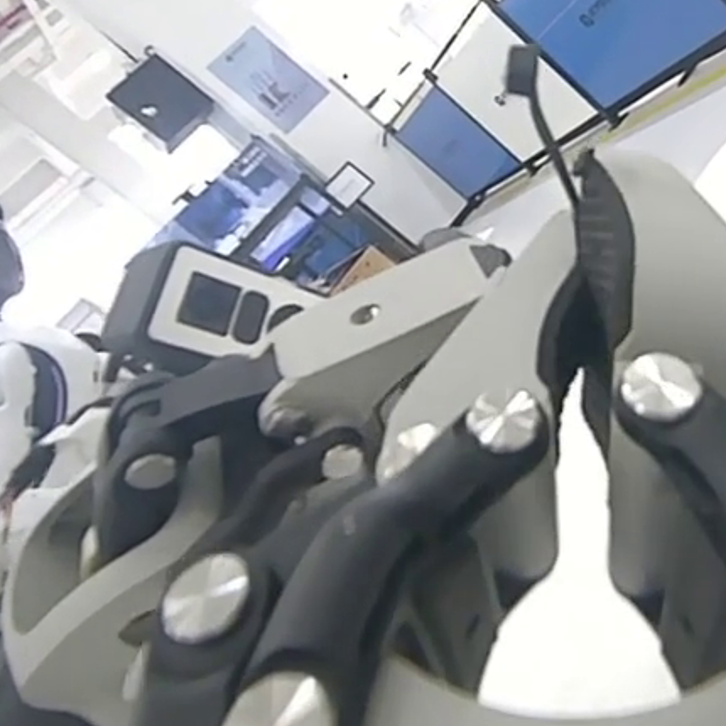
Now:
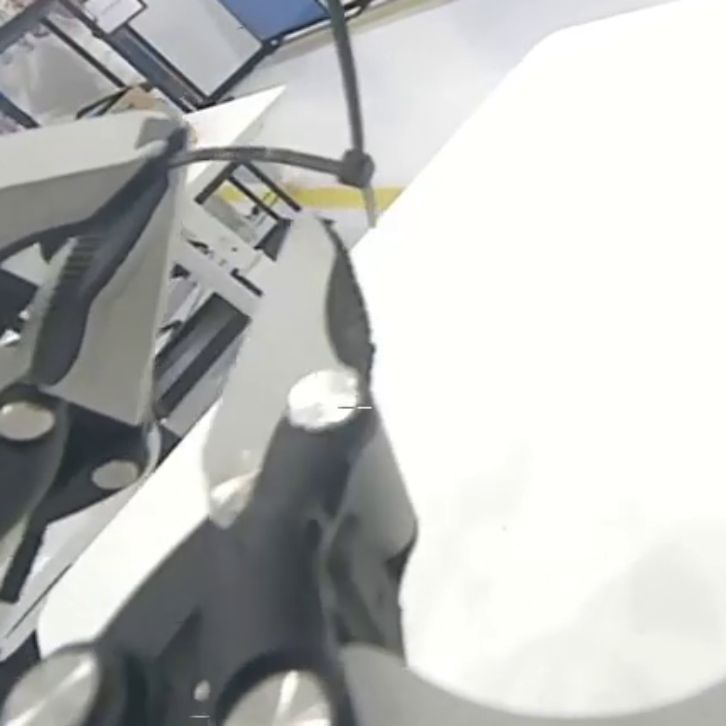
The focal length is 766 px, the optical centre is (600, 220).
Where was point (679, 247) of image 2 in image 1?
out of view
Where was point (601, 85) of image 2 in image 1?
out of view
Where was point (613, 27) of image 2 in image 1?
out of view
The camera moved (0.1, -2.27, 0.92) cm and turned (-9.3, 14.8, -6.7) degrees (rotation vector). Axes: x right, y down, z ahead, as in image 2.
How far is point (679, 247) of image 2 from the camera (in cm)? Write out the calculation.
Same point in image 1: out of view, so can't triangulate
Depth by eye: about 37.7 cm
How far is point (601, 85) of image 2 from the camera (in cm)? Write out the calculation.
Same point in image 1: out of view, so can't triangulate
Depth by eye: about 55.8 cm
